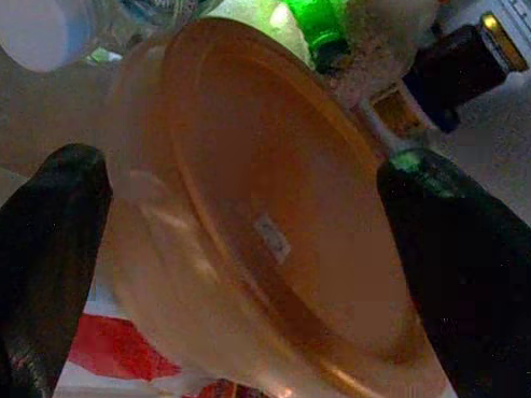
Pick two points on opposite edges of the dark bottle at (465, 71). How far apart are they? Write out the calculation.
Real span ≈ 6.5 cm
Edge pixels: (438, 38), (483, 93)
Apparent span = √((483 - 438)² + (93 - 38)²) = 71 px
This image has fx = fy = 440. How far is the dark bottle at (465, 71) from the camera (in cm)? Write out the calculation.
Depth = focal length × real span / apparent span = 440 × 6.5 / 71 = 40.3 cm
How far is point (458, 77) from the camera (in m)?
0.401
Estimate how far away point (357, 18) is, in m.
0.325
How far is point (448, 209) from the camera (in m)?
0.076
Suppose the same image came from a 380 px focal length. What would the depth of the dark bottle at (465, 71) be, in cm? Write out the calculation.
Depth = focal length × real span / apparent span = 380 × 6.5 / 71 = 34.8 cm
